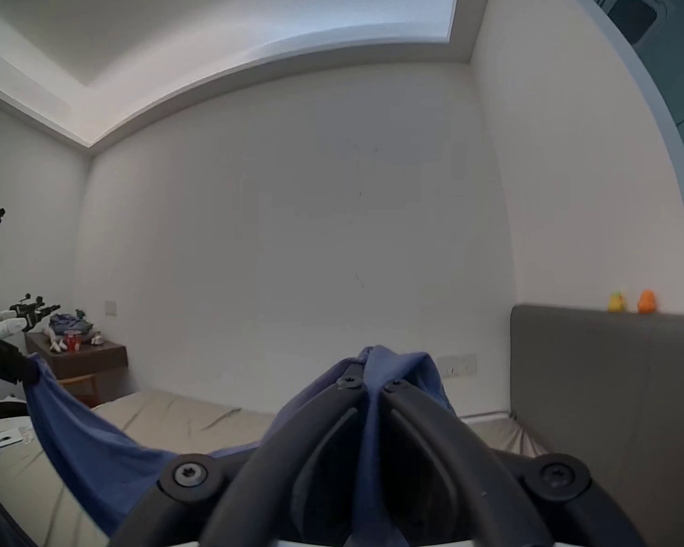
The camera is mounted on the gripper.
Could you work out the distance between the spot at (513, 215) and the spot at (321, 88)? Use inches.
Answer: 47.3
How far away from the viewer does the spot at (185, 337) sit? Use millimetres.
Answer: 1280
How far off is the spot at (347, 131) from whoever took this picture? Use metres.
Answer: 1.174
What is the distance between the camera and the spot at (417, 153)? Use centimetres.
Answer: 109.7
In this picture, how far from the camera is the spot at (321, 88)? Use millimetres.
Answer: 1228
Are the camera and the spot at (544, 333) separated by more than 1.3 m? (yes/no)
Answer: No
